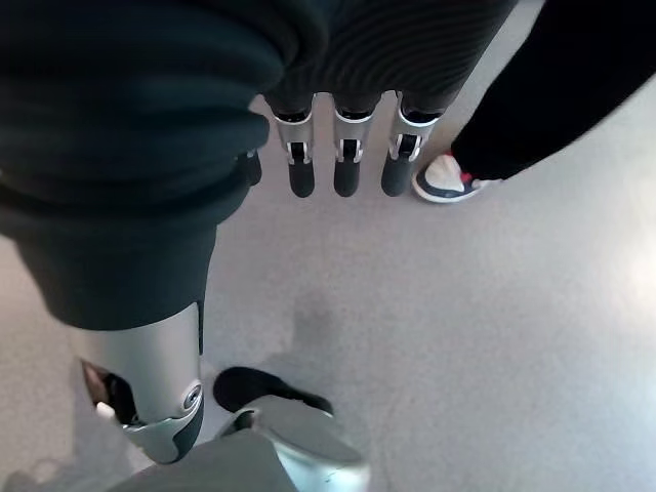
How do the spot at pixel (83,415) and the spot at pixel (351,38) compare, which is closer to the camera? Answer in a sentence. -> Between the spot at pixel (83,415) and the spot at pixel (351,38), the one more in the foreground is the spot at pixel (351,38).
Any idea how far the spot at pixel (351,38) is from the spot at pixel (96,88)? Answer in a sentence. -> The estimated distance from the spot at pixel (96,88) to the spot at pixel (351,38) is 5.4 cm.
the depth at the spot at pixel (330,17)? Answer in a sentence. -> The distance from the camera to the spot at pixel (330,17) is 6.6 cm.
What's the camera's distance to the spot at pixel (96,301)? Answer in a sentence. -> Looking through the camera, the spot at pixel (96,301) is about 7.4 cm away.
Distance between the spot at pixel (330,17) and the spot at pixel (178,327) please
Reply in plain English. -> Straight-line distance, the spot at pixel (330,17) to the spot at pixel (178,327): 8.2 cm.
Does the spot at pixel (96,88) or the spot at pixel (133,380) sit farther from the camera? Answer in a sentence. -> Between the spot at pixel (96,88) and the spot at pixel (133,380), the object deeper in the scene is the spot at pixel (133,380).
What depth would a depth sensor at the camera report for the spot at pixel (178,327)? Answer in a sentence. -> Relative to the camera, the spot at pixel (178,327) sits at a depth of 8.9 cm.
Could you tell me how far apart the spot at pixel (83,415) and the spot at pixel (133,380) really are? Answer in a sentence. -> Between the spot at pixel (83,415) and the spot at pixel (133,380), the distance is 56.1 cm.
